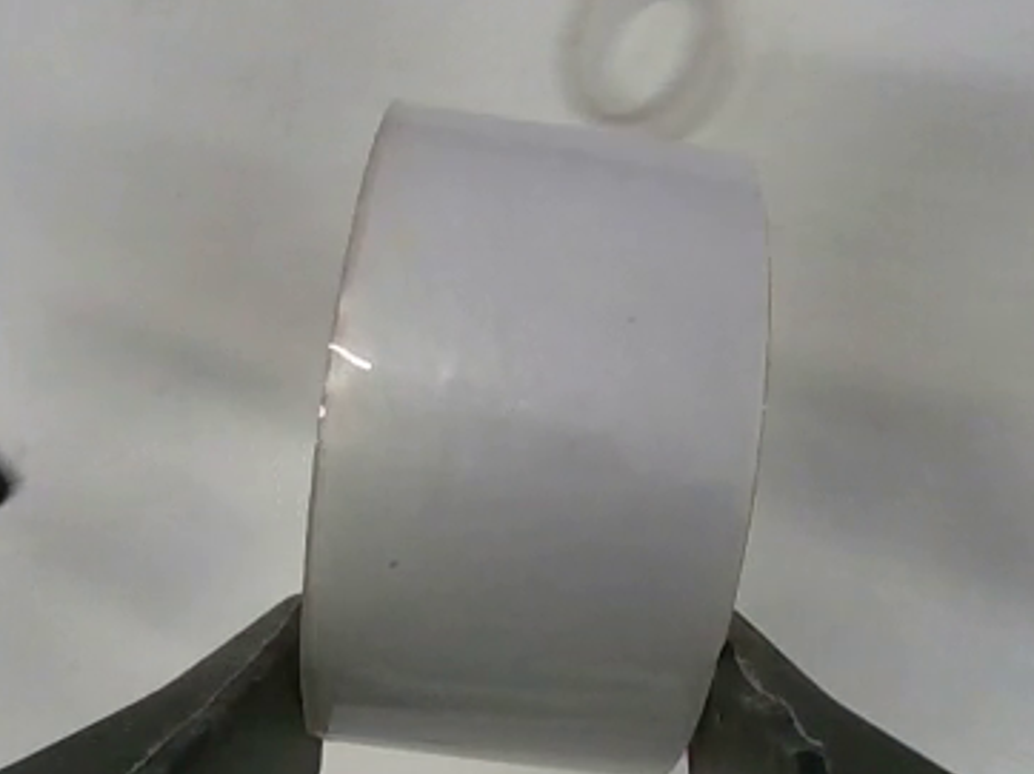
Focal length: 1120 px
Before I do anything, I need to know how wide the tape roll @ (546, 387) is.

44 mm.

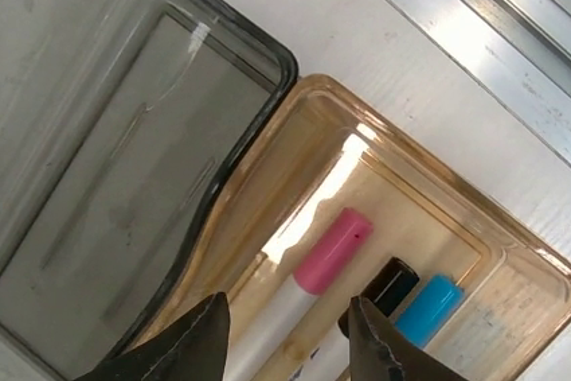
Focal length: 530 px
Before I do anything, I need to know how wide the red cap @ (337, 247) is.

12 mm.

